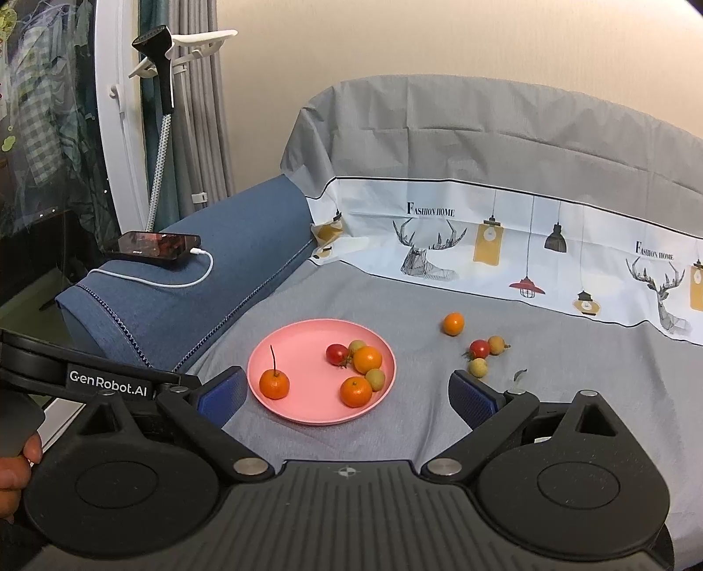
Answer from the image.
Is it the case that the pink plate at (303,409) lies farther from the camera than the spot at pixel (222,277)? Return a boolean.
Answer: False
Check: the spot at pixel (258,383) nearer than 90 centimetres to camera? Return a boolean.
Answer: True
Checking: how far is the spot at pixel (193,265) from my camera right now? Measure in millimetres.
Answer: 434 millimetres.
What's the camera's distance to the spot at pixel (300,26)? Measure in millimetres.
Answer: 773 millimetres.
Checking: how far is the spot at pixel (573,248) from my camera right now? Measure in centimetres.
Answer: 63.3 centimetres.
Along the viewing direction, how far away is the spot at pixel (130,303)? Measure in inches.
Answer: 13.6 inches.
